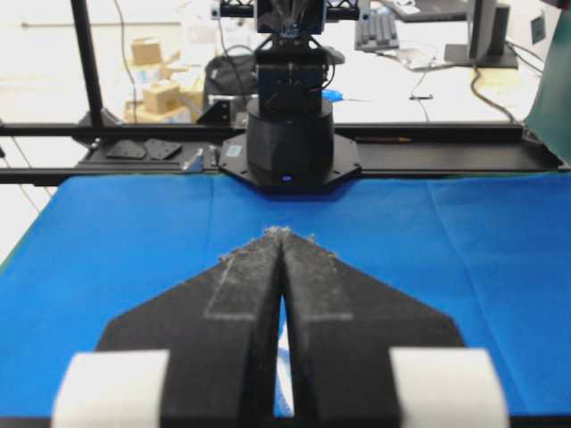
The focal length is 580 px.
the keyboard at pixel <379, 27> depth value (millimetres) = 1821
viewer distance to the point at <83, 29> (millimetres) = 909
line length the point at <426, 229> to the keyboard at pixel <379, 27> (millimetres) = 1298
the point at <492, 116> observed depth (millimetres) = 1156
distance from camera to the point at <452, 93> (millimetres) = 1281
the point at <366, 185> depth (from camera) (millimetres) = 786
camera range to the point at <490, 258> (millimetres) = 640
